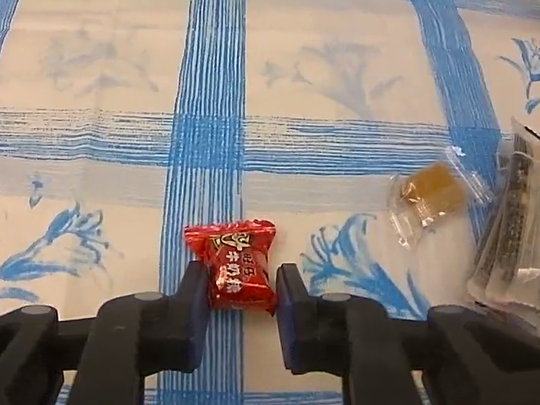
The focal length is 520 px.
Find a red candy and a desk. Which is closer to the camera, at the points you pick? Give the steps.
Red candy: at (233, 264), depth ≈ 15.3 cm
Desk: at (93, 55), depth ≈ 22.4 cm
Comparison: 15.3 < 22.4
Answer: red candy
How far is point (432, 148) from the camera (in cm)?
21.4
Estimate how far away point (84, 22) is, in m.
0.23
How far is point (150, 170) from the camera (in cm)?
19.7
